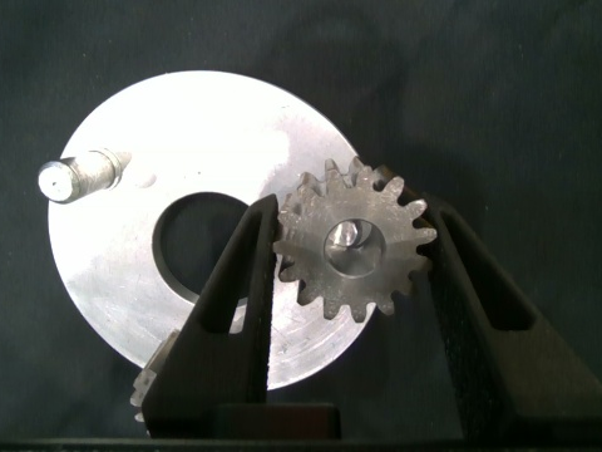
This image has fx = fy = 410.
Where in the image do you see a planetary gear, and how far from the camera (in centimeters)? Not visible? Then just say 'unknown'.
column 350, row 246, 11 centimetres
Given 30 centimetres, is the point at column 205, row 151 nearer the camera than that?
yes
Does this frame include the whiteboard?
no
